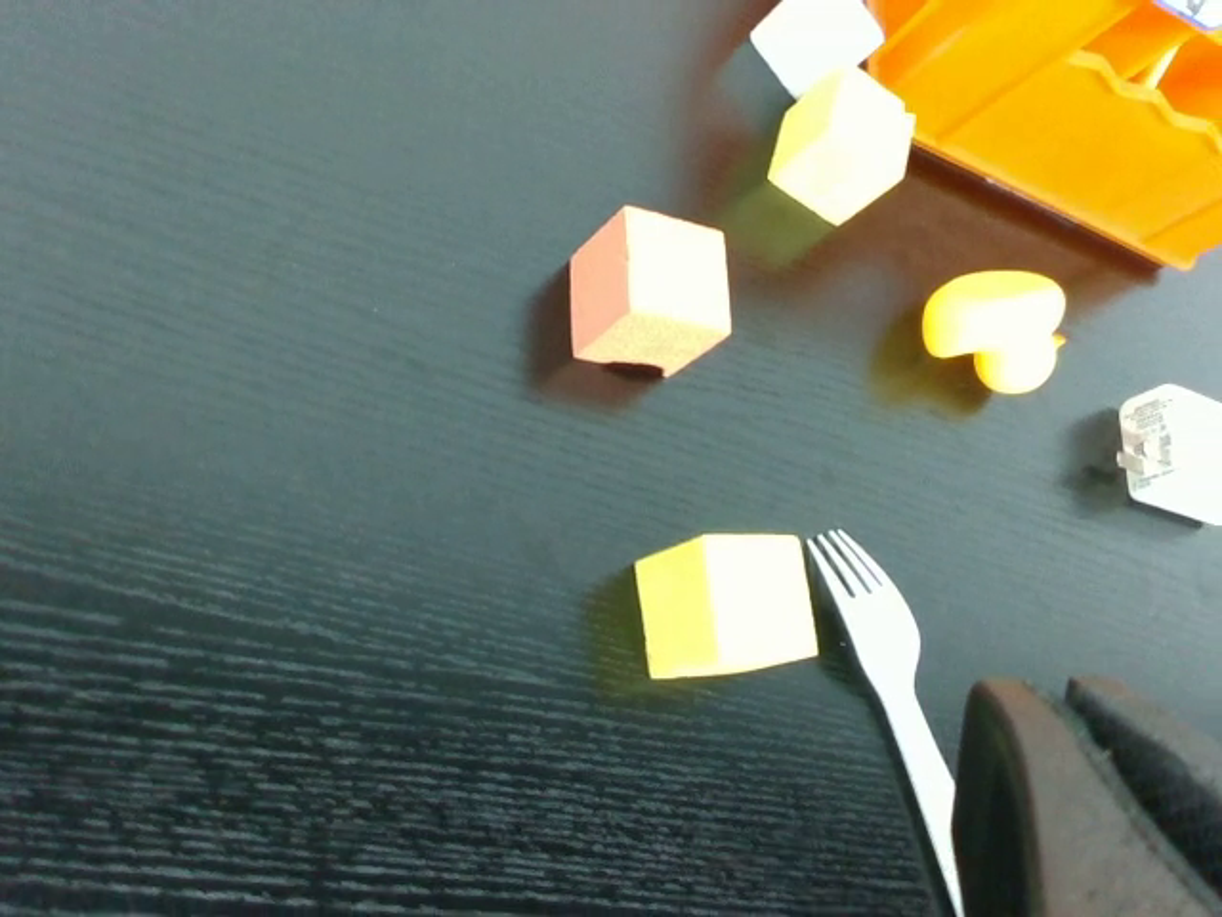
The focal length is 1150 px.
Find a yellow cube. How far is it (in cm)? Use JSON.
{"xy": [722, 597], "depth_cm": 32.5}
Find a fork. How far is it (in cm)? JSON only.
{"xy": [875, 616], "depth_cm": 38.1}
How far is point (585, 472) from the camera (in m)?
0.356
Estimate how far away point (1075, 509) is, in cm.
47.2
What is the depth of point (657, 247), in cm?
34.7
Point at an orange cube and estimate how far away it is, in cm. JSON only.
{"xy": [646, 277], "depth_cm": 34.1}
